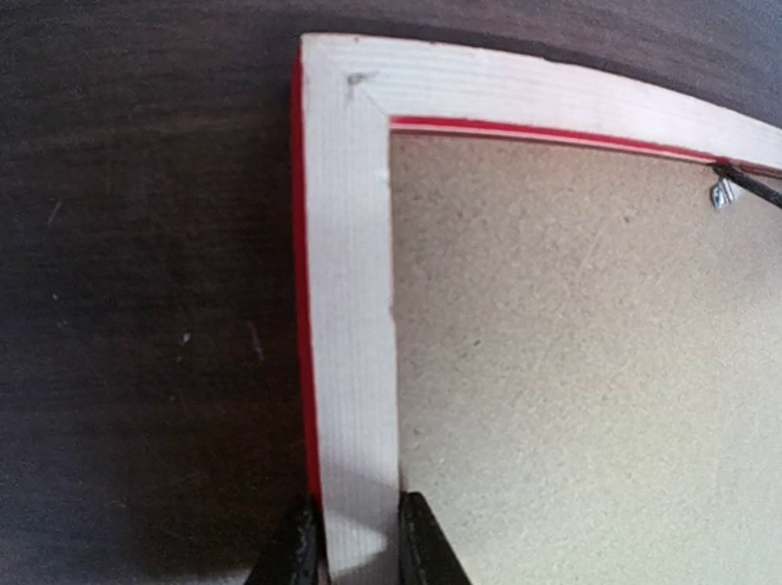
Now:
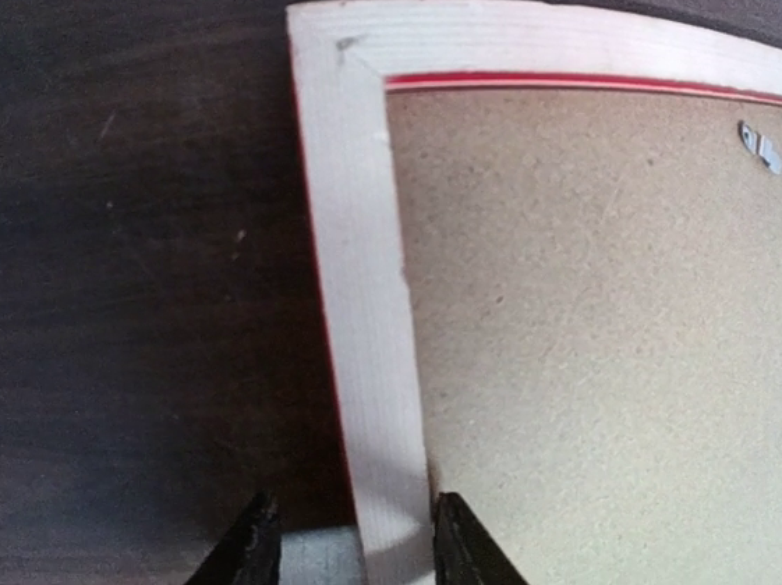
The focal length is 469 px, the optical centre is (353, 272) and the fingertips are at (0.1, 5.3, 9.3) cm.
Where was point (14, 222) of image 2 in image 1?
out of view
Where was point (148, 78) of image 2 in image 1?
[96, 166]
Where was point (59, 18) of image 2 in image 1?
[10, 87]
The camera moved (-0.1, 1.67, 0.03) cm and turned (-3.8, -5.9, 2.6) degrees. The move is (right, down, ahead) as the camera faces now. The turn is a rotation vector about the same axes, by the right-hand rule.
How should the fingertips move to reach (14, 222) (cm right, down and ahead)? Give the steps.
Same point in image 1: out of view, so can't triangulate
Estimated depth ≈ 8.9 cm
Right of the camera ≈ -7.9 cm
Down from the camera ≈ -1.2 cm
Offset = (right, down, depth) − fingertips = (-7.9, -1.2, 8.9) − (0.1, 5.3, 9.3) = (-8.0, -6.5, -0.4) cm
Would the fingertips close on that exact spot? no
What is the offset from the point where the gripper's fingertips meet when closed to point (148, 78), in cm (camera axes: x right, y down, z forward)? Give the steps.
Same point in image 1: (96, 166)
Lens distortion: too large to triangulate
Estimated depth ≈ 9.2 cm
Right of the camera ≈ -4.5 cm
Down from the camera ≈ -4.3 cm
Offset = (right, down, depth) − fingertips = (-4.5, -4.3, 9.2) − (0.1, 5.3, 9.3) = (-4.6, -9.6, -0.1) cm
Would the fingertips close on that exact spot? no
